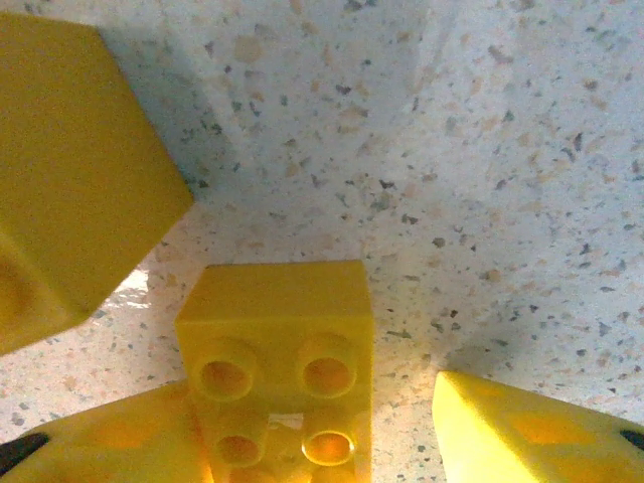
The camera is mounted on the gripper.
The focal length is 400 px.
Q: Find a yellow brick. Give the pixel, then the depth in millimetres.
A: <276, 343>, 64 millimeters
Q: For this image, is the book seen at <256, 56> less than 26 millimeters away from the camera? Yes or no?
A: not in view
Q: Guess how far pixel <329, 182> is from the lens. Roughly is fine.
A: around 72 millimeters
